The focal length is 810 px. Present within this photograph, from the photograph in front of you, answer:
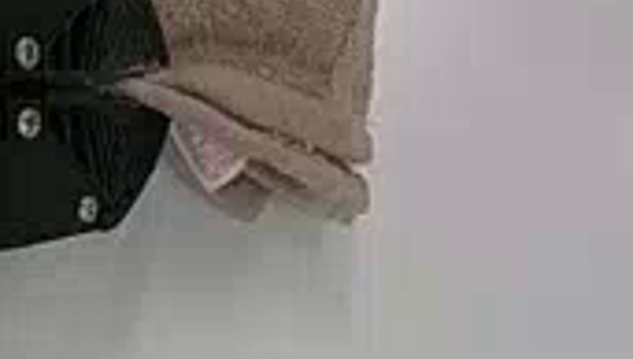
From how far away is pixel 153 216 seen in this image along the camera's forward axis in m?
0.216

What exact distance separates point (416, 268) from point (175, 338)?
8.7cm

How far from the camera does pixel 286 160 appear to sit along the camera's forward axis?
221mm

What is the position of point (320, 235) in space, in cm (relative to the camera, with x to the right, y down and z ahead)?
(0.2, 1.6, 24.6)

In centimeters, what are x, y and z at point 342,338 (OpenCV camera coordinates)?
(0.9, 4.6, 24.4)

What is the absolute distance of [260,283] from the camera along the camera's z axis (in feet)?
0.760

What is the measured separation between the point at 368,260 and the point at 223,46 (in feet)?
0.261

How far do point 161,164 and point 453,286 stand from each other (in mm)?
112

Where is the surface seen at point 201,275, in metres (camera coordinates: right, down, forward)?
(-0.029, 0.024, 0.221)

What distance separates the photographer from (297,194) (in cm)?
23.7

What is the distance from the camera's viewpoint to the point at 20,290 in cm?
19.4

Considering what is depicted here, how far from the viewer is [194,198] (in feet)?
0.734

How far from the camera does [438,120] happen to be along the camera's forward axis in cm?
28.9

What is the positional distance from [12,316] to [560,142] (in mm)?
223

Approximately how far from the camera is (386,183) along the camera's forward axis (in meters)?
0.268

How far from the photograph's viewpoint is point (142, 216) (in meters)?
0.214

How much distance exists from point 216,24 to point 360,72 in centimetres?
5.5

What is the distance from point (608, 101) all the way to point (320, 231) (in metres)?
0.184
